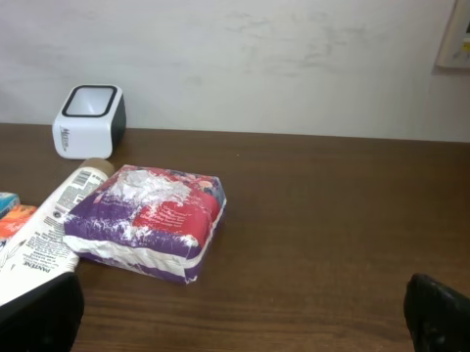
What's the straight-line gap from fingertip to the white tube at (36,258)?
25.6 cm.

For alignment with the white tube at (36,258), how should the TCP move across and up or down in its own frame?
Left by 17.8 cm, down by 11.0 cm.

